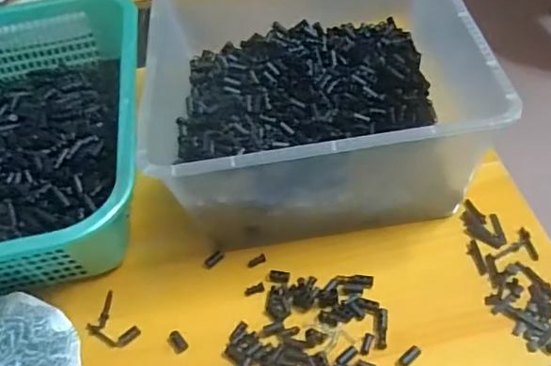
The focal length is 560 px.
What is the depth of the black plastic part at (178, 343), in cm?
47.4
